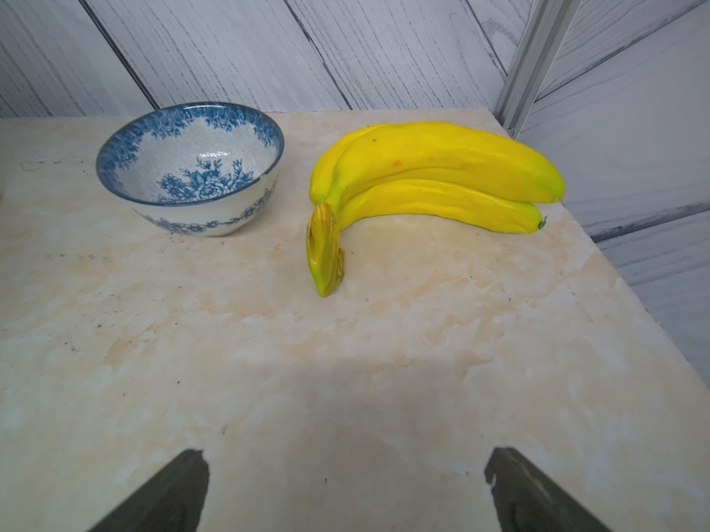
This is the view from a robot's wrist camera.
pixel (304, 132) camera distance	32.8 centimetres
viewer distance to pixel (2, 299)	18.6 centimetres
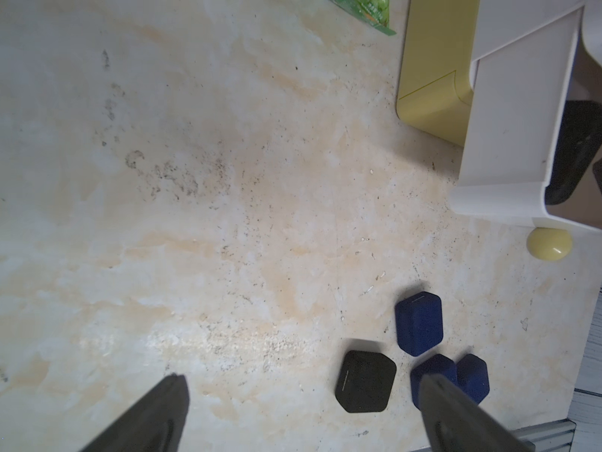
pixel (19, 156) camera distance	14.6 centimetres
viewer distance to pixel (111, 235)	16.7 centimetres
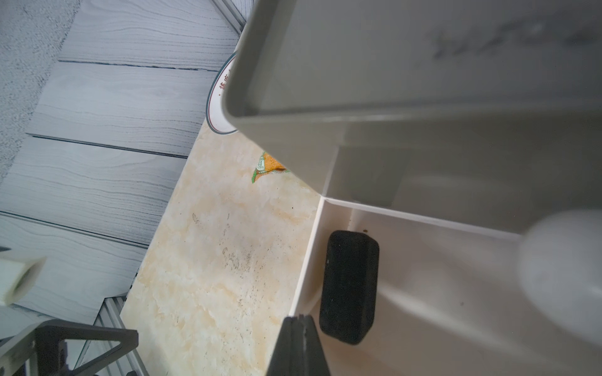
pixel (64, 139) camera distance	39.5 centimetres
viewer distance to pixel (273, 240)	31.4 centimetres
